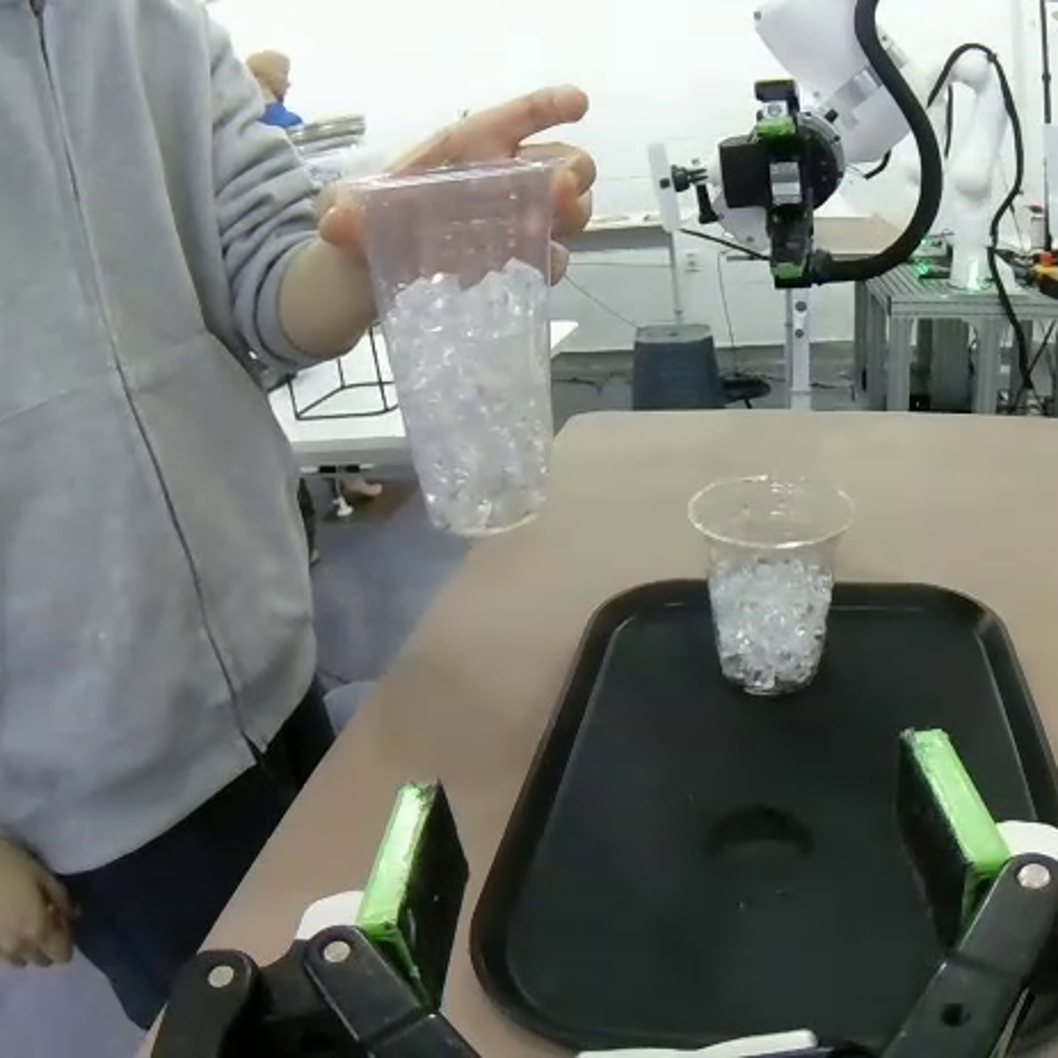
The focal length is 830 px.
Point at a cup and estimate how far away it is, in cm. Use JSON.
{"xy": [771, 599], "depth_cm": 42.9}
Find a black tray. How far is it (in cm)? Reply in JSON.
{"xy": [700, 885], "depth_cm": 35.0}
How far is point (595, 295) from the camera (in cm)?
387.5
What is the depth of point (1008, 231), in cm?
268.6
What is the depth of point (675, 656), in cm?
51.0
